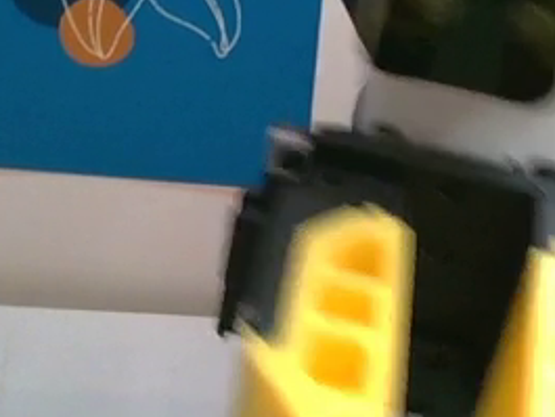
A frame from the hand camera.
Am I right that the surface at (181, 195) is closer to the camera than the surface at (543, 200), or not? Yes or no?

no

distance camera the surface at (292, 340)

about 138 mm

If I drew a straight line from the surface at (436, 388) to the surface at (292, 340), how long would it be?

about 68 mm

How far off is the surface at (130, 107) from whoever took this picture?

about 748 mm

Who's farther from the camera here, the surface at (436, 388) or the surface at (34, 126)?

the surface at (34, 126)

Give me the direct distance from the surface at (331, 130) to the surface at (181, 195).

about 612 mm

